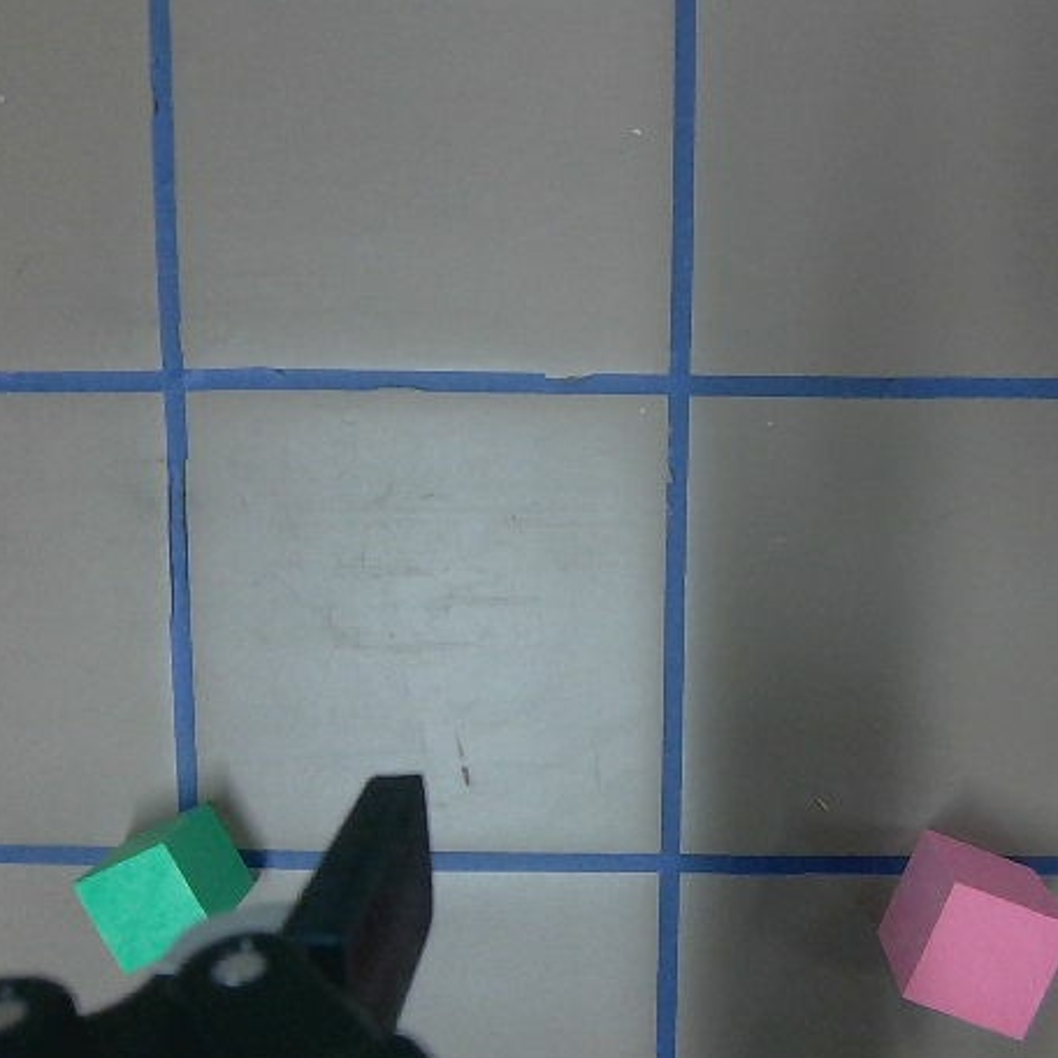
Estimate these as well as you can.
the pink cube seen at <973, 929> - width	0.080 metres
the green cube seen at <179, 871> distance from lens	0.483 metres
